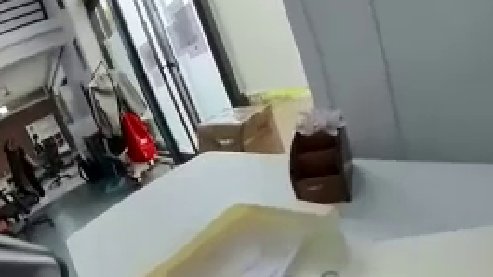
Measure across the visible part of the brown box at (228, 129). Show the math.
True size ≈ 51.0 cm
Endpoints: (198, 129), (276, 129)
Size in pixels = 276 - 198 = 78 px
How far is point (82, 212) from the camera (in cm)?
307.2
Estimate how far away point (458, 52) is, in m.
0.79
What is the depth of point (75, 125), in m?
4.21
